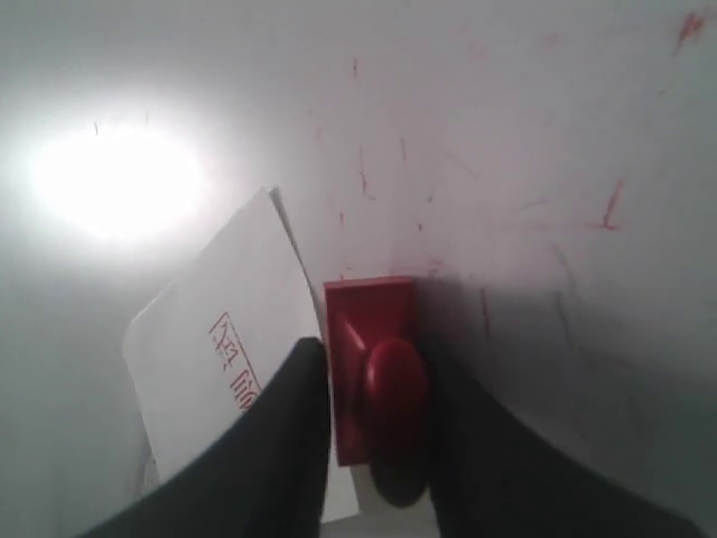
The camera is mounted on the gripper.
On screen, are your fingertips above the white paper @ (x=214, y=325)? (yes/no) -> No.
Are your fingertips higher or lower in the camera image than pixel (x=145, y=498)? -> Higher.
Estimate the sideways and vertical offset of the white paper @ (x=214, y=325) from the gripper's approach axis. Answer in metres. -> 0.051 m left and 0.022 m down.
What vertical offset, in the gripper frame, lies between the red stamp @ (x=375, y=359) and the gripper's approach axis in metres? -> 0.020 m up.
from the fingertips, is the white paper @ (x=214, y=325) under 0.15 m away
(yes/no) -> Yes.
